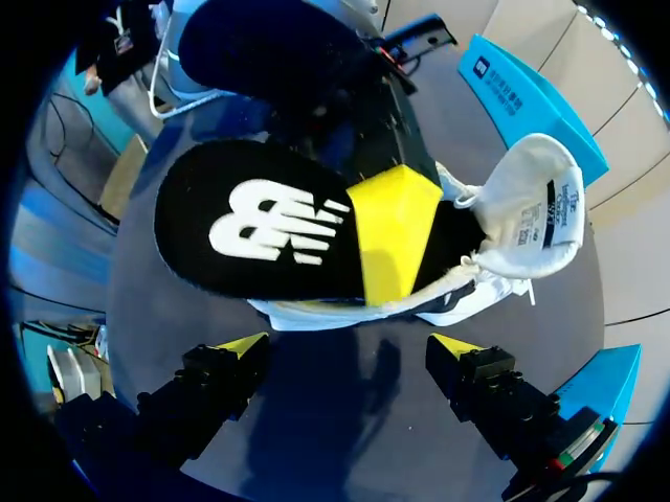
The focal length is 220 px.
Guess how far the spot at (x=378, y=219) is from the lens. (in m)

0.065

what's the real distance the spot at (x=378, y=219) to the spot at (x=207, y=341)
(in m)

0.204

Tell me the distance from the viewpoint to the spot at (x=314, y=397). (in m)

0.171

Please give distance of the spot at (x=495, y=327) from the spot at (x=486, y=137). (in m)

0.321

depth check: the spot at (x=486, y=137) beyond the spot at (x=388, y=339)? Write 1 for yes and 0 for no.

1

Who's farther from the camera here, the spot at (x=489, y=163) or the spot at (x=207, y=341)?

spot at (x=489, y=163)

